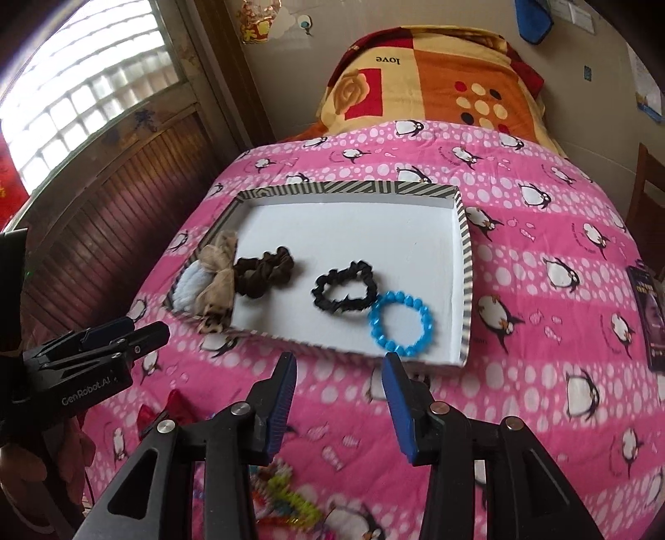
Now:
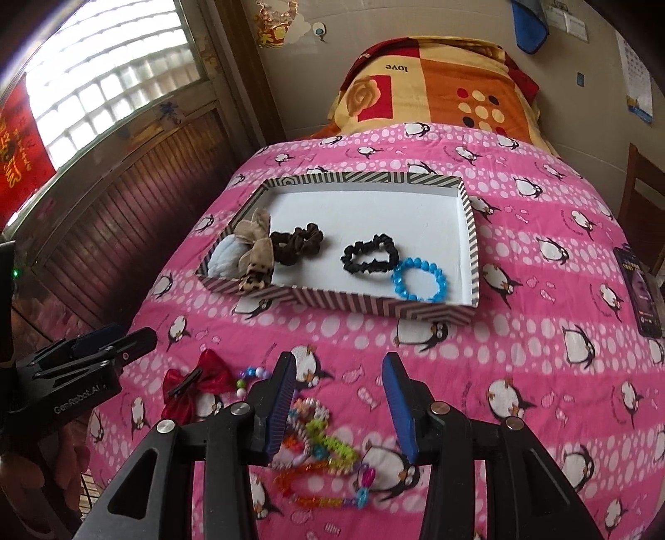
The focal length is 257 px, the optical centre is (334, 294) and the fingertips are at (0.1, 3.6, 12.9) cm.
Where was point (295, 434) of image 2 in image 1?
[256, 490]
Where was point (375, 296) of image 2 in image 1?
[341, 350]
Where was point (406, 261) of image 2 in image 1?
[387, 295]
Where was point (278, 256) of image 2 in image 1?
[243, 289]
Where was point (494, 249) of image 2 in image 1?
[494, 275]
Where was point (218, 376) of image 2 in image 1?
[184, 421]
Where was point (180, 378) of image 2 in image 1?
[152, 416]
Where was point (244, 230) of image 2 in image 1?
[208, 257]
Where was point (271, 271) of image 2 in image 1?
[230, 311]
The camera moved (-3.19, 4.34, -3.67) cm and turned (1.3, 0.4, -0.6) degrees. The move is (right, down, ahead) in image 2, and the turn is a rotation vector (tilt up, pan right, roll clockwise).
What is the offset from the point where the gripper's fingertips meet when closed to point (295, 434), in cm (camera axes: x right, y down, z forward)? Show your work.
In image 1: (256, 490)
Lens distortion: too large to triangulate
Depth ≈ 19.4 cm
Right of the camera ≈ -3.4 cm
Down from the camera ≈ 12.0 cm
Offset = (right, down, depth) − fingertips = (-3.4, 12.0, 19.4) − (0.1, 3.6, 12.9) = (-3.5, 8.4, 6.5) cm
Is that point where the fingertips would close? no
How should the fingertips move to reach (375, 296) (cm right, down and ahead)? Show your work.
In image 1: (341, 350)
Lens distortion: small
Without the rotation = (341, 350) rotated by (-1.3, -0.4, 0.6) degrees = (339, 356)
Parallax in y = 356 − 296 = 60 px
Pixels from centre = 356 − 294 = 62 px
Depth = (focal length × move down − pixels from centre × move ahead) / parallax = (257 × 4.34 − 62 × (-3.67)) / 60 = (1115.38 − (-227.54)) / 60 = 1342.92 / 60 = 22.4 cm
Right of the camera = (x − centre x) × depth / focal length = (375 − 334) × 22.4 / 257 = 3.6 cm
Down from the camera = (y − centre y) × depth / focal length = (296 − 294) × 22.4 / 257 = 0.2 cm
Offset = (right, down, depth) − fingertips = (3.6, 0.2, 22.4) − (0.1, 3.6, 12.9) = (3.5, -3.4, 9.5) cm
Is that point where the fingertips would close? no
